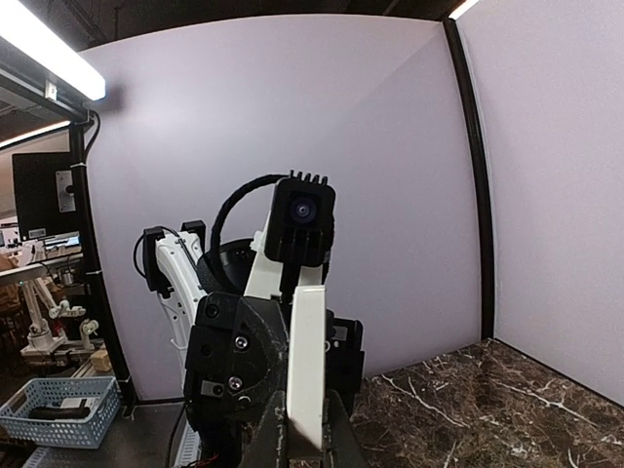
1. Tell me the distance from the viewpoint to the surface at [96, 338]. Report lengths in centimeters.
Estimated at 104 cm.
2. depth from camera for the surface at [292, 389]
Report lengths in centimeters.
I'd say 8 cm.
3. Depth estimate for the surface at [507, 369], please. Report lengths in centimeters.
Approximately 65 cm.
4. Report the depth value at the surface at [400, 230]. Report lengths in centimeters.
Somewhere near 82 cm.
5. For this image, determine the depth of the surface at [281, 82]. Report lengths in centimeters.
Roughly 73 cm.
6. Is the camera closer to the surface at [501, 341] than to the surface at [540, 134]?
No
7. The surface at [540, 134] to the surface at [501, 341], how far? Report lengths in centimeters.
I'd say 57 cm.
